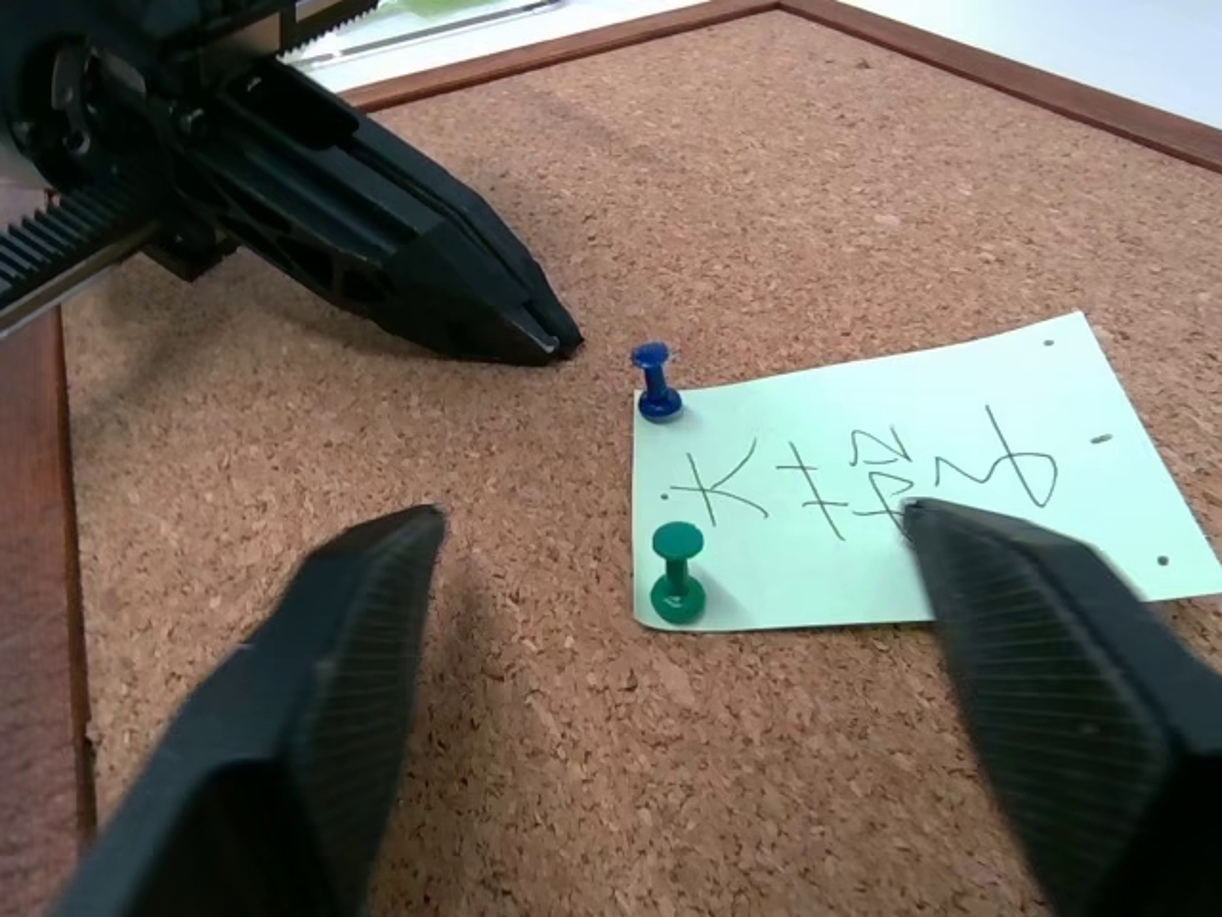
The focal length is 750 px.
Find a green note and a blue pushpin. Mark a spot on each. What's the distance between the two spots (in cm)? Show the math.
Green note: pixel (917, 488), depth ~ 11.9 cm
Blue pushpin: pixel (659, 379), depth ~ 12.9 cm
Gap across the image ~ 4.4 cm
Depth gap = 12.9 - 11.9 = 1.0 cm
Straight-line distance = sqrt(gap across the image**2 + depth gap**2) = sqrt(4.4**2 + 1.0**2) = 4.5 cm
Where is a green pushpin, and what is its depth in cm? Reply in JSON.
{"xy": [673, 570], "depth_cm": 10.1}
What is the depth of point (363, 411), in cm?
13.9
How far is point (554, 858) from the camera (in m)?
0.085
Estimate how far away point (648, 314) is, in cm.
15.5
